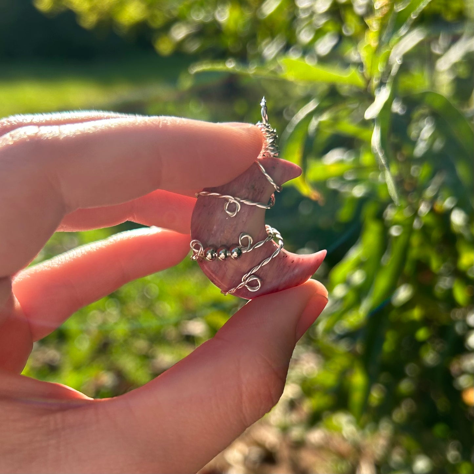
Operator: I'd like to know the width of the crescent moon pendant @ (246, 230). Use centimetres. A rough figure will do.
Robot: Approx. 3 cm
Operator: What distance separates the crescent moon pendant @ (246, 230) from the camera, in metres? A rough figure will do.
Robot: Approx. 0.17 m
